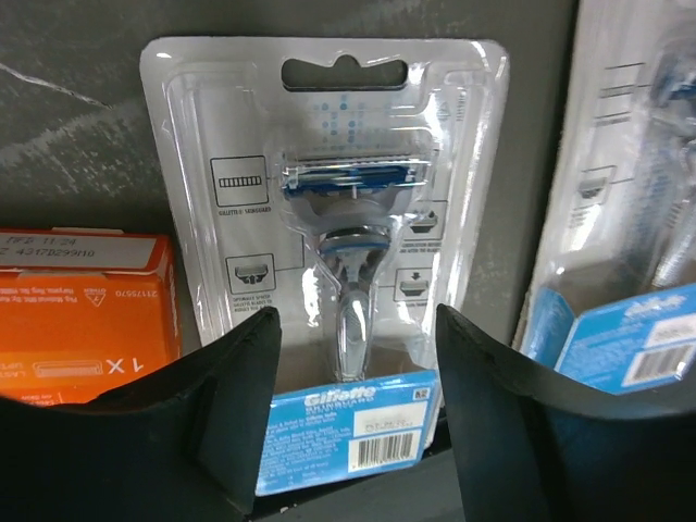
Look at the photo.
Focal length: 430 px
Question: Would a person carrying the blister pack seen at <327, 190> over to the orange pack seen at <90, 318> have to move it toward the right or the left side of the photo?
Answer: left

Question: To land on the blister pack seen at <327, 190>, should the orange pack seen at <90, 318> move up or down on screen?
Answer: up

